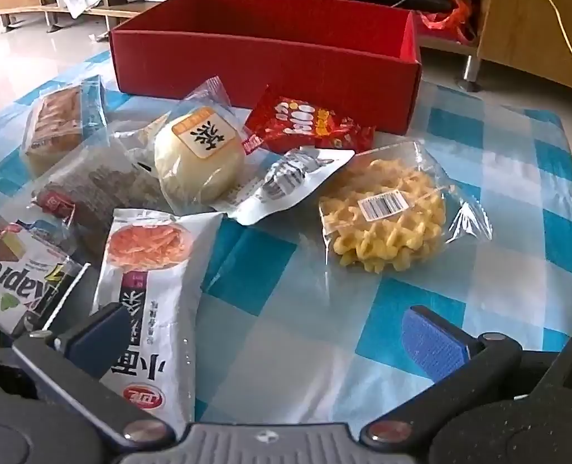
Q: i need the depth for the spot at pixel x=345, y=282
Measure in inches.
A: 9.5 inches
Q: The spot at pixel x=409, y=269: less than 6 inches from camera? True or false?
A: false
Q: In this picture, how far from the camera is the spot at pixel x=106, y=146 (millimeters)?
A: 269 millimeters
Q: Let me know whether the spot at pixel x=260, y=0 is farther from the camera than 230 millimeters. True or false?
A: true
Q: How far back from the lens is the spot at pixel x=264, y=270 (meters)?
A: 0.247 meters
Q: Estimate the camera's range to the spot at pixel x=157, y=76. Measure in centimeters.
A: 36.1 centimeters
